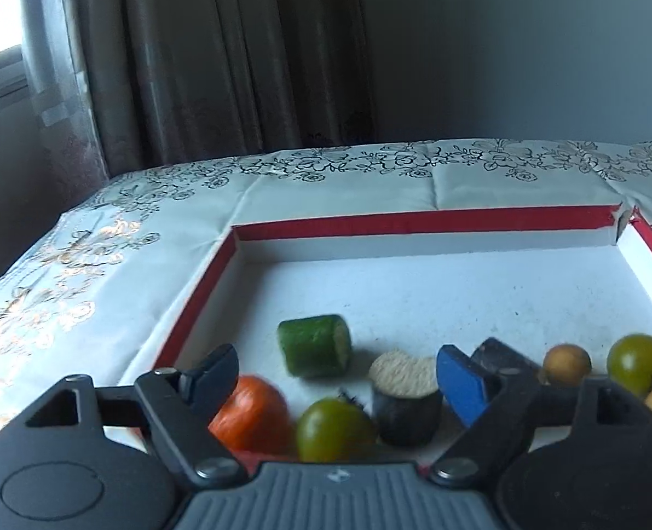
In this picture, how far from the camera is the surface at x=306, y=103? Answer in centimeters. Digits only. 103.1
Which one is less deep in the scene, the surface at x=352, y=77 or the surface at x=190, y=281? surface at x=190, y=281
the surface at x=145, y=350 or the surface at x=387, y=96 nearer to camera surface at x=145, y=350
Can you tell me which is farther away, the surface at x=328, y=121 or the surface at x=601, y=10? surface at x=328, y=121
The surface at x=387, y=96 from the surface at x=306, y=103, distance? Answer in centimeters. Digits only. 27.6
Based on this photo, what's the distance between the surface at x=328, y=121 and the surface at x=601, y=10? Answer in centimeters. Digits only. 81.8
